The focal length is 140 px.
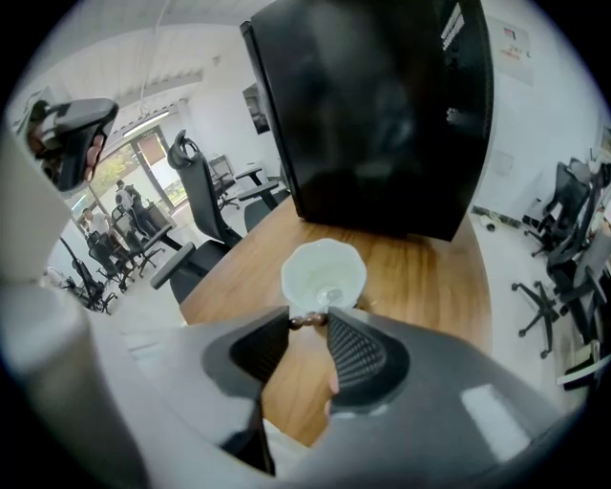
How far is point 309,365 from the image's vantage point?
162mm

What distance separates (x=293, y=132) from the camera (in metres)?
0.233

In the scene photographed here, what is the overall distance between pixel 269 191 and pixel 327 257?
2.146ft

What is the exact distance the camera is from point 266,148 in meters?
2.388

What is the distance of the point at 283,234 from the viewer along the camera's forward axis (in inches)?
15.12

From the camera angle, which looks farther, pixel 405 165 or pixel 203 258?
pixel 203 258

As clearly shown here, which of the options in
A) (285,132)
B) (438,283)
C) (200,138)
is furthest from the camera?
(200,138)

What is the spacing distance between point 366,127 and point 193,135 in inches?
212.41

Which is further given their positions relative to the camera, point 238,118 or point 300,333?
point 238,118

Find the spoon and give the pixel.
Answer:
(328,296)

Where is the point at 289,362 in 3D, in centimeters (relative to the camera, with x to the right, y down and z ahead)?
(-2.6, 17.6, 16.9)

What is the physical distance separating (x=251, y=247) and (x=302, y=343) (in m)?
0.269

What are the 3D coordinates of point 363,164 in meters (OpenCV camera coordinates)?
(0.095, -0.128, 0.220)

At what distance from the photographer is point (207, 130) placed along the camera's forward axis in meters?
2.682

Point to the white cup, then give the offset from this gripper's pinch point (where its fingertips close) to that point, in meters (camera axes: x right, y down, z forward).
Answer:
(323, 273), offset (0.030, -0.004, 0.098)

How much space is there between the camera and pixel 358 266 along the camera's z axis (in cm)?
16.9

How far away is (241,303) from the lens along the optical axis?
0.257 meters

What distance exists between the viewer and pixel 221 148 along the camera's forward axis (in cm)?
292.7

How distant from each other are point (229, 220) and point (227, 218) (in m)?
0.100
